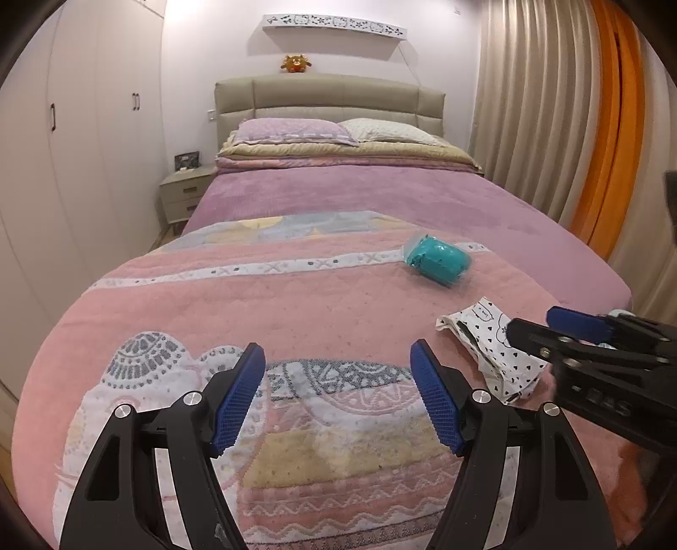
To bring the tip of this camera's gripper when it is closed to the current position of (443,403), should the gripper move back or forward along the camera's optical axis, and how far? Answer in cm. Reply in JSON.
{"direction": "back", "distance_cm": 5.3}

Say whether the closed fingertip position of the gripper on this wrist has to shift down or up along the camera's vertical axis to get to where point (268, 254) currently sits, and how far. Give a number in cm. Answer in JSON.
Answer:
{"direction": "up", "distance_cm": 6.0}

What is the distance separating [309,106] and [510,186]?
174.0 cm

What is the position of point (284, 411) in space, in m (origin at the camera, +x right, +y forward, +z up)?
(-0.031, 0.133, -0.074)

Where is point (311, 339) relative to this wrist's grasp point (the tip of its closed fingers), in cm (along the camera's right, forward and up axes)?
(-1.9, 4.2, -0.5)

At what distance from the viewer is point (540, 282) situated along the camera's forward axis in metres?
0.560

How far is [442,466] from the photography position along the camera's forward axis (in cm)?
10.7

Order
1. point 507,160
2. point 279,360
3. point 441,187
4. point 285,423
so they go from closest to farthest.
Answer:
point 285,423, point 279,360, point 441,187, point 507,160

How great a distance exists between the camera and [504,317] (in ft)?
0.578

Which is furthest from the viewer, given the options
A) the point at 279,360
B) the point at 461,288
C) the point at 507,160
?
the point at 507,160

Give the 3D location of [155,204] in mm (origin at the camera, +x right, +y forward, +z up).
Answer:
(-1364, 1525, 567)

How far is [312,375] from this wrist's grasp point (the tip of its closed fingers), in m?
0.036

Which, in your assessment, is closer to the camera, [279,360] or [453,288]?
[279,360]

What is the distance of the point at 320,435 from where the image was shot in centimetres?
12.3

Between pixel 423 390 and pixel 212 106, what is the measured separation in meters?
2.250

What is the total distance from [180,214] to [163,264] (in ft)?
5.937

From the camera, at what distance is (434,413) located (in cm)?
8.3

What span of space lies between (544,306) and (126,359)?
1.229ft

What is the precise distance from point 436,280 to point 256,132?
1.466m

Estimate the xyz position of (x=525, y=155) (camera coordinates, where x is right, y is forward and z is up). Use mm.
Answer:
(1498, 1524, 1007)

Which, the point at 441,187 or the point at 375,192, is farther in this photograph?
the point at 441,187

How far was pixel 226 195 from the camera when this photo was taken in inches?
36.56

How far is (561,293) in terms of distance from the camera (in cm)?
52.8

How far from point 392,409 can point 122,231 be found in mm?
1636

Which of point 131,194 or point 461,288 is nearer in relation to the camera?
point 461,288

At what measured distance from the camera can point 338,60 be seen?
5.023 feet

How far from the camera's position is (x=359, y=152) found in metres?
1.335
